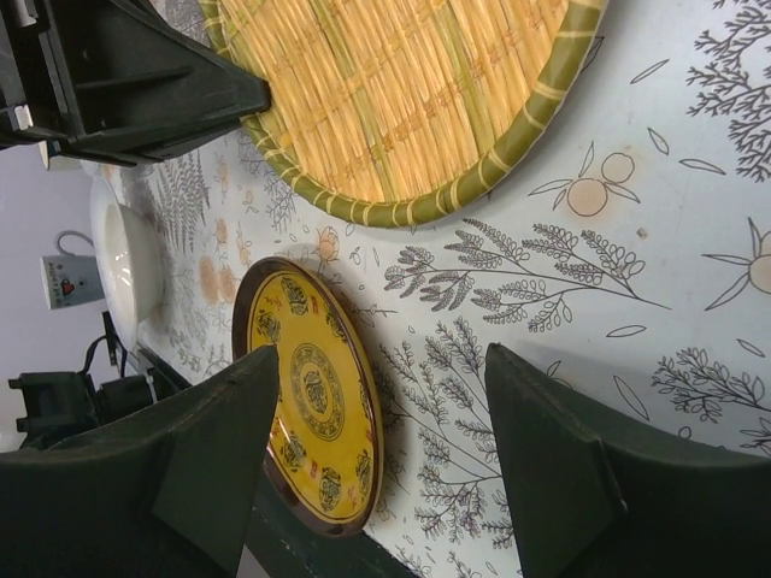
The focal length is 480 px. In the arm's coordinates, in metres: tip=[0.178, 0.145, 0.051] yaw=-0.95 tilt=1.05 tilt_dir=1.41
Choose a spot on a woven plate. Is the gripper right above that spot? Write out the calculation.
Woven plate: pixel (411, 102)
Going straight down, the gripper lands at: (467, 332)
Offset right in the picture ≈ -0.015 m
Offset up in the picture ≈ 0.079 m
Picture right, in the arm's axes = (cos(yaw), sin(yaw)) = (cos(-0.95), sin(-0.95)) = (0.582, -0.813)
Picture up, in the arm's axes = (-sin(yaw), cos(yaw)) = (0.813, 0.582)
Move = offset right · picture right + offset up · picture up = -0.015 · (0.582, -0.813) + 0.079 · (0.813, 0.582) = (0.055, 0.058) m
Goal = tip + move = (0.178, 0.145) + (0.055, 0.058) = (0.233, 0.203) m
Distance to move = √(0.055² + 0.058²) = 0.080 m
Lined up (within 0.02 m)? 0.080 ≥ 0.02, so no
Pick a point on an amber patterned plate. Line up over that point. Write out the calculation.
Amber patterned plate: pixel (325, 446)
Going straight down, the gripper lands at: (467, 332)
Offset right in the picture ≈ -0.096 m
Offset up in the picture ≈ -0.088 m
Picture right, in the arm's axes = (cos(yaw), sin(yaw)) = (cos(-0.95), sin(-0.95)) = (0.582, -0.813)
Picture up, in the arm's axes = (-sin(yaw), cos(yaw)) = (0.813, 0.582)
Move = offset right · picture right + offset up · picture up = -0.096 · (0.582, -0.813) + (-0.088) · (0.813, 0.582) = (-0.127, 0.027) m
Goal = tip + move = (0.178, 0.145) + (-0.127, 0.027) = (0.051, 0.172) m
Distance to move = √((-0.127)² + 0.027²) = 0.130 m
Lined up before moving (within 0.02 m)? 0.130 ≥ 0.02, so no
